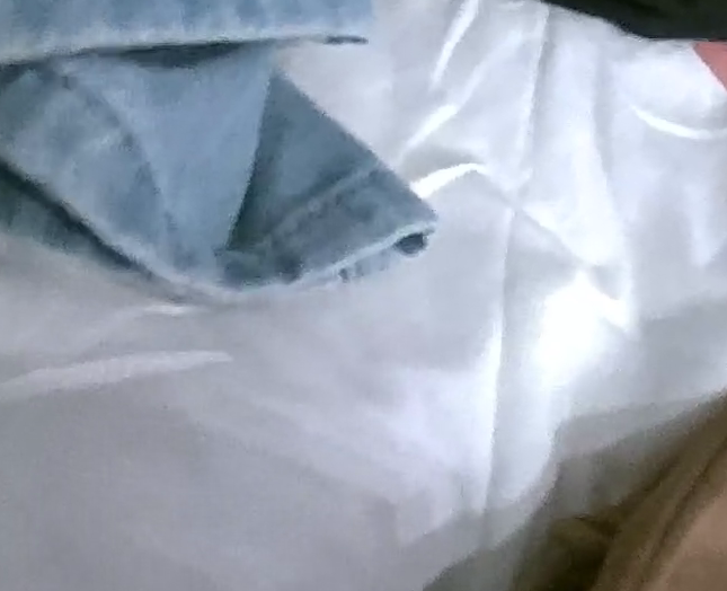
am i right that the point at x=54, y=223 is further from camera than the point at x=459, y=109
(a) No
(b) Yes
a
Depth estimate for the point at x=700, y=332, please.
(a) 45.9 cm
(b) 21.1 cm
b
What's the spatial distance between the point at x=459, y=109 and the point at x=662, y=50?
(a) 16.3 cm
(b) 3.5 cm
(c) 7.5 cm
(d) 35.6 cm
c
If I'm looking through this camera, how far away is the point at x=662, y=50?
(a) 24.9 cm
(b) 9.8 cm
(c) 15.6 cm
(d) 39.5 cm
a
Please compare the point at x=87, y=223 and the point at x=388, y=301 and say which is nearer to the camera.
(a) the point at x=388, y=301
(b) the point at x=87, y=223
b
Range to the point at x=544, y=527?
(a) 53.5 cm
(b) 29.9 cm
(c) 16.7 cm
c
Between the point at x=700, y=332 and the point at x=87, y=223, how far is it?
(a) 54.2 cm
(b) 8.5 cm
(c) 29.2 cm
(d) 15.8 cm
d
